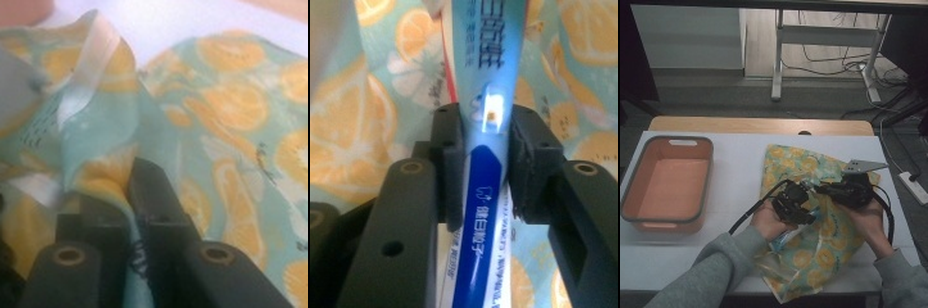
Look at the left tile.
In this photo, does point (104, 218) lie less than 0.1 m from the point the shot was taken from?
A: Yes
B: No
A
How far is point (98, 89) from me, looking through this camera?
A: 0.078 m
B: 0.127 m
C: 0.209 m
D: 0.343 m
B
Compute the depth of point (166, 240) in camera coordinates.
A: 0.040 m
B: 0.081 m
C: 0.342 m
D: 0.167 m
B
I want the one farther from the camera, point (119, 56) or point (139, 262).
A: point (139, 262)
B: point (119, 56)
B
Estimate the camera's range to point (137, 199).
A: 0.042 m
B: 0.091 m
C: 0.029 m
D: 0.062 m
B
